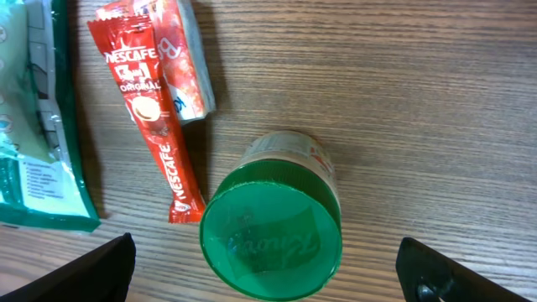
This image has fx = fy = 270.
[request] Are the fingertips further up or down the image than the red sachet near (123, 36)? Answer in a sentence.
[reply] In the image, the fingertips appear further down.
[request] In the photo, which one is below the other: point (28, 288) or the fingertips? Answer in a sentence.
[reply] Point (28, 288) appears below the fingertips in the photo.
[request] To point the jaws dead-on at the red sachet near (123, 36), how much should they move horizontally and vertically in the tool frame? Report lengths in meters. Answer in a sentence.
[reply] To center the red sachet near (123, 36) on the tool axis, the gripper moves 0.076 m left and 0.067 m up.
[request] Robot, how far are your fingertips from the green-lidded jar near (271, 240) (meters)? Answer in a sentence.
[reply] The straight-line distance between the gripper tips and the green-lidded jar near (271, 240) is 0.027 m.
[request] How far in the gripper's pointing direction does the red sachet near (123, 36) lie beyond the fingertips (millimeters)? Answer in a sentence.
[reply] Projected onto the approach axis, the distance from the fingertips to the red sachet near (123, 36) comes to 84 mm.
